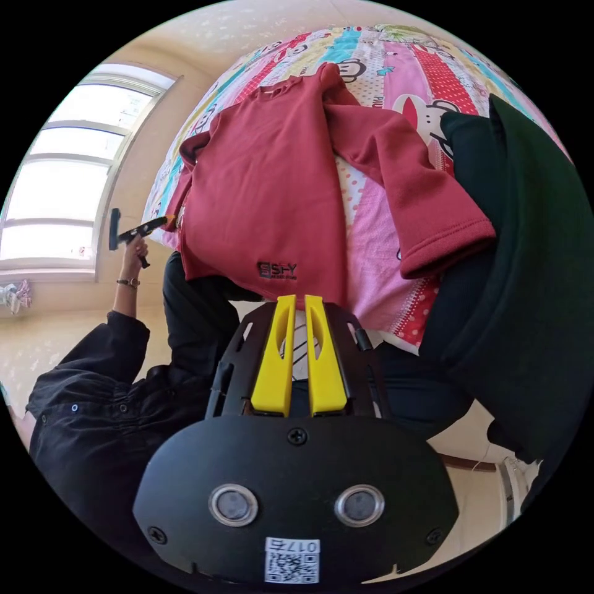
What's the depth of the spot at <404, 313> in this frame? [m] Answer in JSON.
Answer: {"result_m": 0.194}
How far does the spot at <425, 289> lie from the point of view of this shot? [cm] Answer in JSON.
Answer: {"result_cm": 17.2}
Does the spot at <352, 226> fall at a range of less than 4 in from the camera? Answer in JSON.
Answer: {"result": false}
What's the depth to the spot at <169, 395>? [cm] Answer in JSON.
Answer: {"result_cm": 26.3}
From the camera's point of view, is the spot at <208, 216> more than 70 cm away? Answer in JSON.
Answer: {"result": false}
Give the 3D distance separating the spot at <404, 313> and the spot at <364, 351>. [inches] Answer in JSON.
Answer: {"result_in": 6.1}
